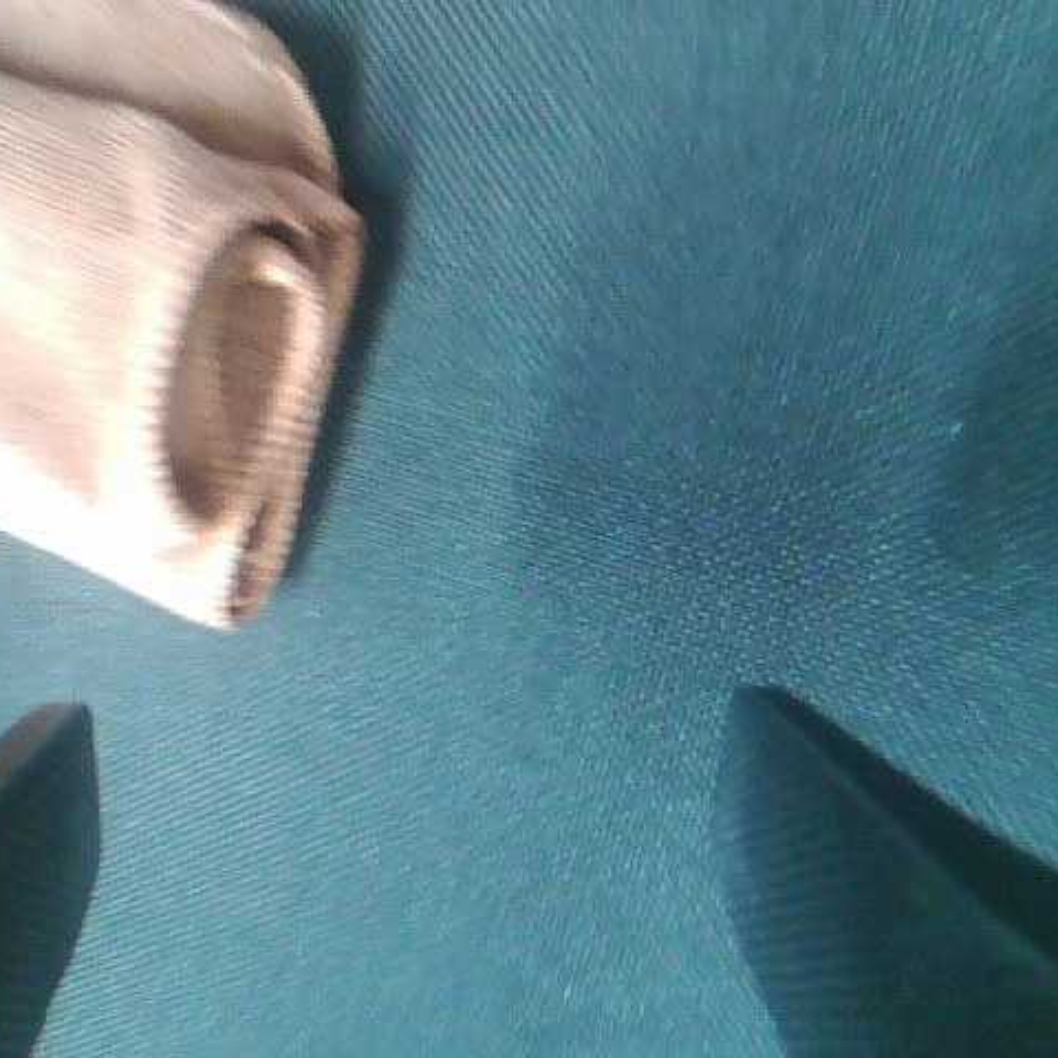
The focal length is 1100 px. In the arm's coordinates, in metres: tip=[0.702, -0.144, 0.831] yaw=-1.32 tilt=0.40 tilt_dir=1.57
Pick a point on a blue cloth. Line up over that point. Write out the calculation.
Blue cloth: at (719, 402)
Going straight down, the gripper lands at: (570, 550)
Error right in the image ≈ 0.023 m
Error up in the image ≈ 0.028 m
Image right, in the arm's axes = (cos(yaw), sin(yaw)) = (cos(-1.32), sin(-1.32)) = (0.248, -0.969)
Image up, in the arm's axes = (-sin(yaw), cos(yaw)) = (0.969, 0.248)
Move = error right · image right + error up · image up = 0.023 · (0.248, -0.969) + 0.028 · (0.969, 0.248) = (0.033, -0.015) m
Target = tip + move = (0.702, -0.144) + (0.033, -0.015) = (0.735, -0.159) m
Distance to move = √(0.033² + (-0.015)²) = 0.036 m
Lined up before moving (within 0.02 m)? 0.036 ≥ 0.02, so no
